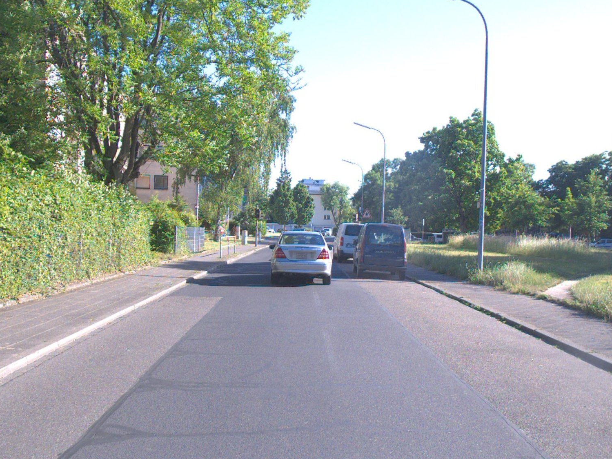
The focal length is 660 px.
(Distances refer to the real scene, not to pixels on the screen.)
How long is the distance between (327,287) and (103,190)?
6.49 metres

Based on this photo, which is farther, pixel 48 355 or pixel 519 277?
pixel 519 277

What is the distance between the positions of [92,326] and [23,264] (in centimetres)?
333

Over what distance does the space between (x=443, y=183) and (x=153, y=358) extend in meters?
62.7

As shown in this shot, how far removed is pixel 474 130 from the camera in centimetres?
6606

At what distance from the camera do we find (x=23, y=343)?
825cm

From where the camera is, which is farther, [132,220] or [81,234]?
[132,220]

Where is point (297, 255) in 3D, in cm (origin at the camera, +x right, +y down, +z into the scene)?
(-23, 63, 1718)

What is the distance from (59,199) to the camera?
14.1m

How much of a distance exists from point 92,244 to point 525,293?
10878mm

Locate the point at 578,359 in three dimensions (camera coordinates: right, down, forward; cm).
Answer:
(351, 160, 852)

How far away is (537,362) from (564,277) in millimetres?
13225

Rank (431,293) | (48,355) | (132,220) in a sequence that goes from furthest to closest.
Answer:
(132,220) > (431,293) > (48,355)

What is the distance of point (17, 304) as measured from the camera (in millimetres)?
11641

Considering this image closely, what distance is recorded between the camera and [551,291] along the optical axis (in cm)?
1665

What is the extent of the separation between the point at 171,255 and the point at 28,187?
600 inches

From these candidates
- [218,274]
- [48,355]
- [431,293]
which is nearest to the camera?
[48,355]

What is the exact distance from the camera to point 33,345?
811 centimetres

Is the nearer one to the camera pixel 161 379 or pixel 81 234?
pixel 161 379

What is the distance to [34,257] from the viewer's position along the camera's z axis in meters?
12.8

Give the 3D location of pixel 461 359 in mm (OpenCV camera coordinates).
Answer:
(1918, 1532, 8149)

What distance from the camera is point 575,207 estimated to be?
61972mm

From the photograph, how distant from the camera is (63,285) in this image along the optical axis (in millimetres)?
14426
